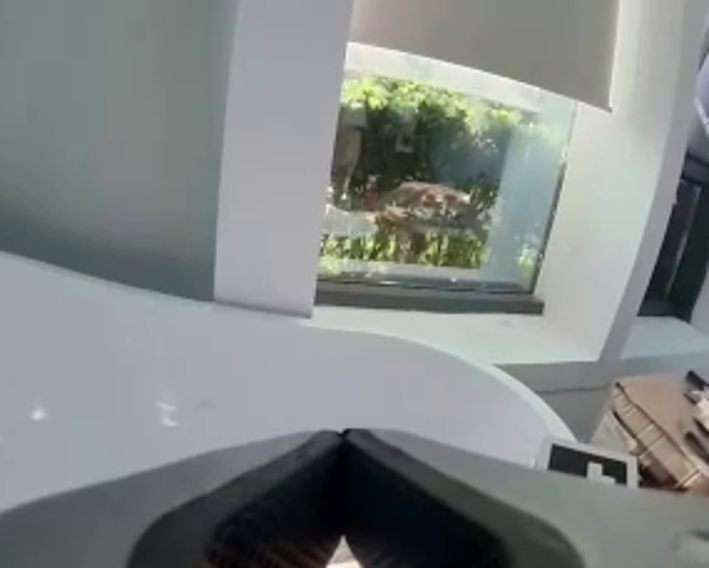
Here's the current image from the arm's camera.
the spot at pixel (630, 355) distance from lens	1.03 m.
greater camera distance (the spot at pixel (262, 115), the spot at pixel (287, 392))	The spot at pixel (287, 392).
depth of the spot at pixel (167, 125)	0.73 m.
